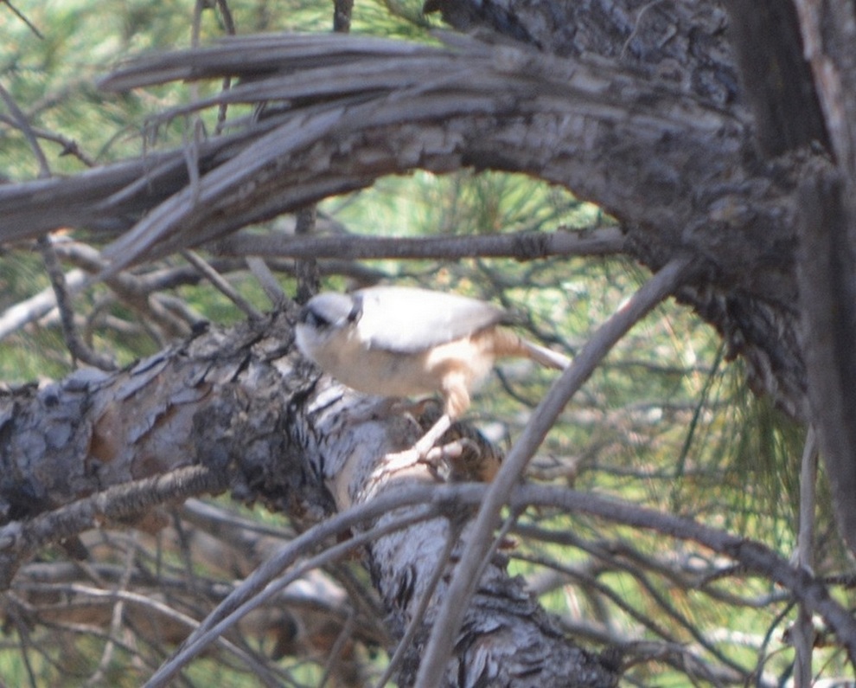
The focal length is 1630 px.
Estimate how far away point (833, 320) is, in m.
0.450
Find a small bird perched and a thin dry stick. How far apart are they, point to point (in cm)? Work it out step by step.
Small bird perched: at (411, 346), depth ~ 73.9 cm
Thin dry stick: at (221, 284), depth ~ 74.7 cm
Difference in the image plane ~ 9.1 cm
Depth difference = 74.7 - 73.9 = 0.8 cm
Straight-line distance = sqrt(difference in the image plane**2 + depth difference**2) = sqrt(9.1**2 + 0.8**2) = 9.1 cm
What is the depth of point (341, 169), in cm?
52.7
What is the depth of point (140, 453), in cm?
67.3
